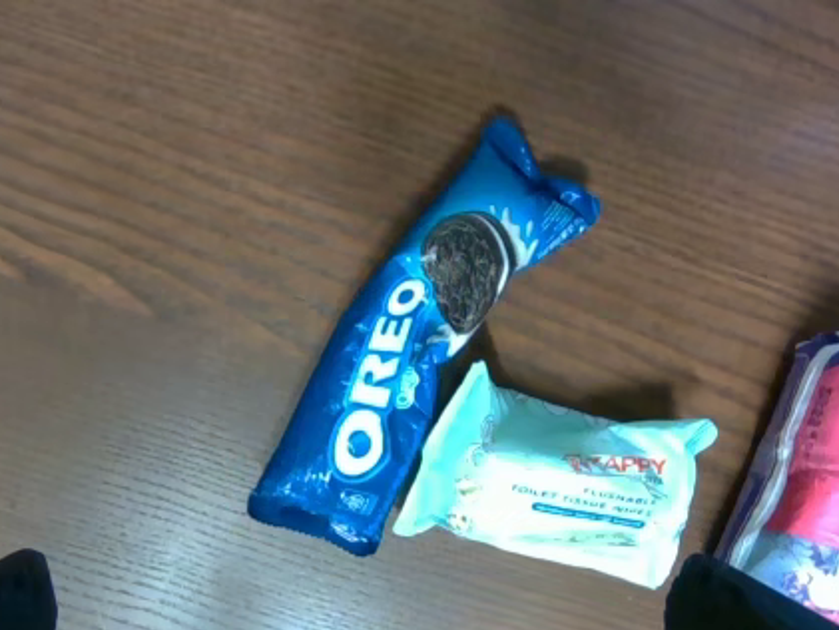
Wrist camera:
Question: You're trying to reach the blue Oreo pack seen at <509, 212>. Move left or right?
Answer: Right.

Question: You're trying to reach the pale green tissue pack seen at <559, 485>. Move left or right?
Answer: Right.

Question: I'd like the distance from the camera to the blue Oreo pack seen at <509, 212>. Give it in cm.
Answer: 26.2 cm.

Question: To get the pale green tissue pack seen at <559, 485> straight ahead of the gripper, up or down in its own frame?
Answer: Down.

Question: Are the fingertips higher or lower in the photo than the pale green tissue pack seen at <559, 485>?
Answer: Lower.

